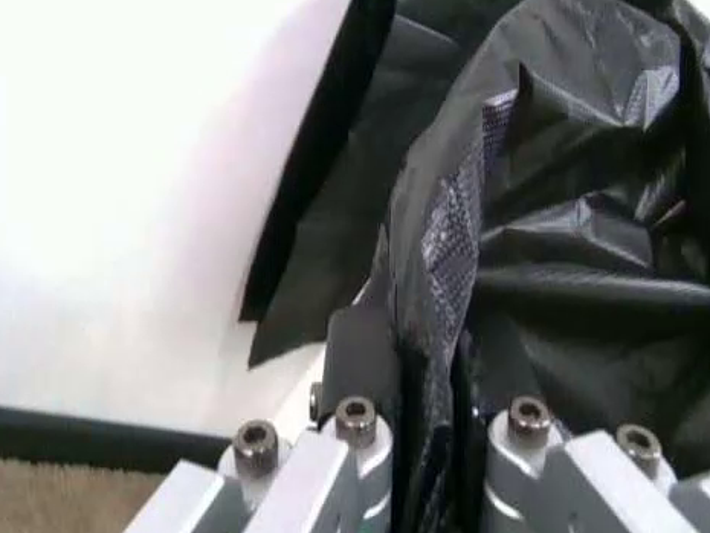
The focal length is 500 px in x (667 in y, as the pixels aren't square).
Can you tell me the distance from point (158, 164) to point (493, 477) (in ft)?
1.06

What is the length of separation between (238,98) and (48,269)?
0.18m

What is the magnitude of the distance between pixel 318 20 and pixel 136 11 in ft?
0.36

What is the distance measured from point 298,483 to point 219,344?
0.40 m

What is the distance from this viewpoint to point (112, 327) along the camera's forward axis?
1.372ft

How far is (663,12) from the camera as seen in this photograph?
145 mm

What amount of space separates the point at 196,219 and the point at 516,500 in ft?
1.12

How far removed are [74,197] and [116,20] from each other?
0.343 ft

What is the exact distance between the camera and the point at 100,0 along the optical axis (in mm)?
294

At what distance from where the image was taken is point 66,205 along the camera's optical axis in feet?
1.16

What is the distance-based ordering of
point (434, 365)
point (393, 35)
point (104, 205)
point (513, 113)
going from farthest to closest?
point (104, 205)
point (393, 35)
point (513, 113)
point (434, 365)

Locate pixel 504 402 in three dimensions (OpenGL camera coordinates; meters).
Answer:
(0.028, -0.019, -0.092)

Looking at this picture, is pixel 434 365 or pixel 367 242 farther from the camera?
pixel 367 242

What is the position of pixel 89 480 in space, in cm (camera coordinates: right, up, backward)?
(-26.0, -15.7, -48.2)

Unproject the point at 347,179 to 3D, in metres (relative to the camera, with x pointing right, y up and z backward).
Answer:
(-0.005, 0.044, -0.340)

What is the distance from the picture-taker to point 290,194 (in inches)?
14.30

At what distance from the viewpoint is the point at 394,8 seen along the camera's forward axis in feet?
0.92

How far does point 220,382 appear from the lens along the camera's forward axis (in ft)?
1.59

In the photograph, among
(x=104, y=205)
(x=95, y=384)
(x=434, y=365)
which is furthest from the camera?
(x=95, y=384)

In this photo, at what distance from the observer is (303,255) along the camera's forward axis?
36.1 cm

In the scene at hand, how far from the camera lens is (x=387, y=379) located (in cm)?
9.9

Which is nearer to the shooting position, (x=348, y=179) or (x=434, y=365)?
(x=434, y=365)
